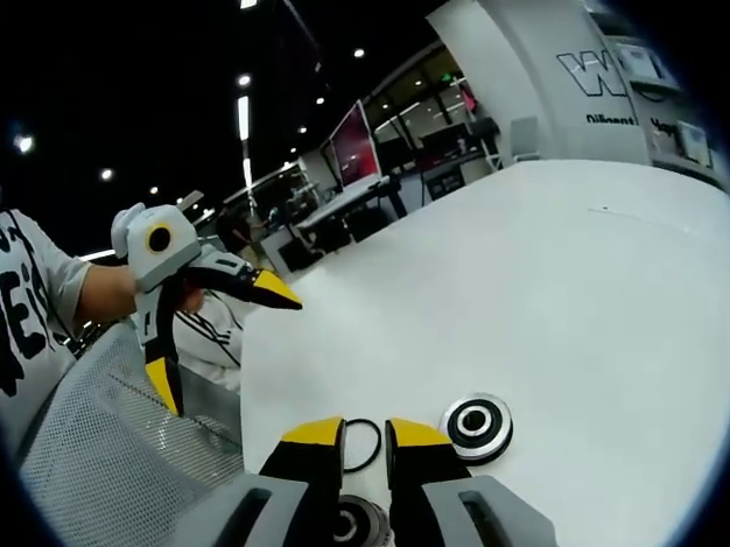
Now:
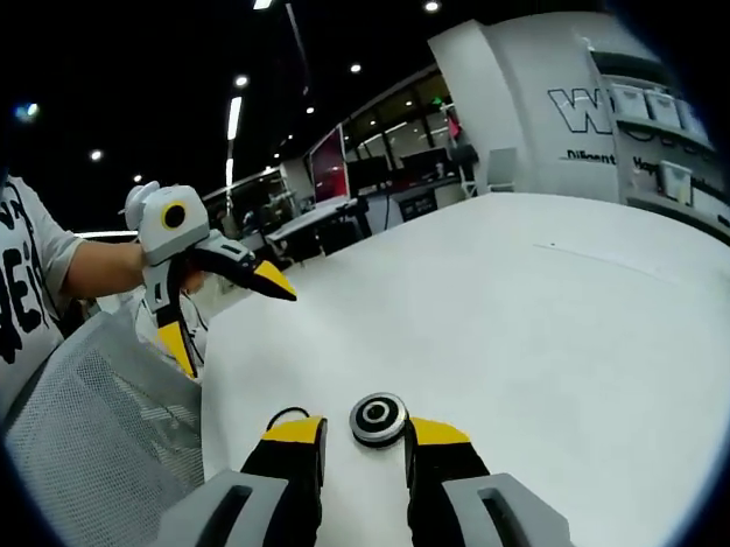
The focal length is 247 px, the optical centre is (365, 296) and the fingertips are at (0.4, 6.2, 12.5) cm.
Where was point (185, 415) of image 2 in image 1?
[218, 425]
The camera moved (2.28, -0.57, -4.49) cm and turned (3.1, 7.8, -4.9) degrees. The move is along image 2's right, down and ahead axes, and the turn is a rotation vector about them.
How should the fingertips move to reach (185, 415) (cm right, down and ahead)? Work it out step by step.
In image 1: (218, 425)
Lens distortion: too large to triangulate
Depth by eye ≈ 21.2 cm
Right of the camera ≈ -21.4 cm
Down from the camera ≈ 14.2 cm
From the fingertips = (right, down, depth) - fingertips = (-21.4, 14.2, 21.2) - (0.4, 6.2, 12.5) = (-21.8, 8.0, 8.7) cm
Between the fingers? no
